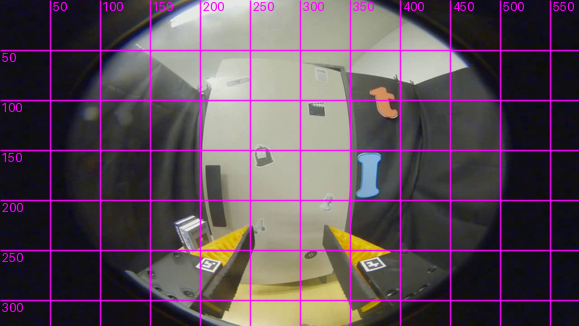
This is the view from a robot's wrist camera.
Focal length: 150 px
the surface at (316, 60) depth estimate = 161.3 cm.
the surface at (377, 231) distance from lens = 84.1 cm.
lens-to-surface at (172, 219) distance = 68.7 cm.
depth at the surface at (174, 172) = 77.1 cm.
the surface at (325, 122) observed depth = 31.5 cm.
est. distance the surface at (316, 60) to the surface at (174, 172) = 237.8 cm.
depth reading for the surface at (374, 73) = 113.6 cm.
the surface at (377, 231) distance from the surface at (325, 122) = 97.4 cm.
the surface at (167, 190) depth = 68.9 cm.
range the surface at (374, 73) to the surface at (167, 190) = 225.2 cm.
